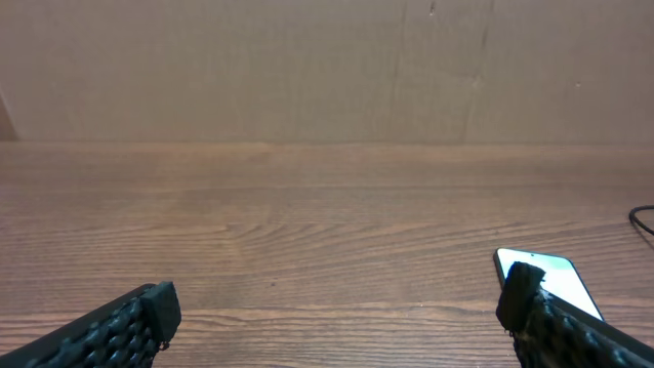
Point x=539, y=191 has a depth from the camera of 49 centimeters.
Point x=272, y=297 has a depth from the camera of 30 centimeters.
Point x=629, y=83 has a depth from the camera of 60 centimeters.
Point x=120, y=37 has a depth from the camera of 53 centimeters.
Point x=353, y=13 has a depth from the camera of 53 centimeters.
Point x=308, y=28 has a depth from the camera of 53 centimeters.
